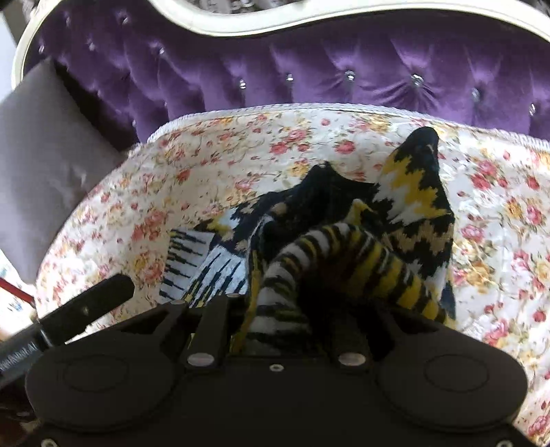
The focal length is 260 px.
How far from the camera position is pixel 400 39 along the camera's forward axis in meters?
0.232

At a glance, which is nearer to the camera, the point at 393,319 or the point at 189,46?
the point at 393,319

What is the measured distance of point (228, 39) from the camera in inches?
13.69

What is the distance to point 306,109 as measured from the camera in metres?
0.344

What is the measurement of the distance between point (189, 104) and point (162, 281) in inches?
14.62

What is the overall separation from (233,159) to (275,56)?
0.607 ft

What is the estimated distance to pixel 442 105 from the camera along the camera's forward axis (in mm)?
262

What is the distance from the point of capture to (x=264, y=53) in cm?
33.9

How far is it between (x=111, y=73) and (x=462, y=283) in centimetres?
67.4

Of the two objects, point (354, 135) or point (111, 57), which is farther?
point (111, 57)

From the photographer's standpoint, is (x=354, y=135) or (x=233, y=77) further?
(x=233, y=77)

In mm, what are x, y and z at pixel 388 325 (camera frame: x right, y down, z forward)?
(33, 29, 68)

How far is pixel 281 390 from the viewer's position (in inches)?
1.85

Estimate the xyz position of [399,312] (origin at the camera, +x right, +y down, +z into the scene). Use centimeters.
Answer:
(4.1, 2.8, 7.6)

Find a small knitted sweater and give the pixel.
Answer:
[347, 237]

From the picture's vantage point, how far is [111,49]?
0.350m

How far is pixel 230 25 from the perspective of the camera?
1.096 ft

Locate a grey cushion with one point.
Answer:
(41,151)

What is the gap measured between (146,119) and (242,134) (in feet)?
0.969
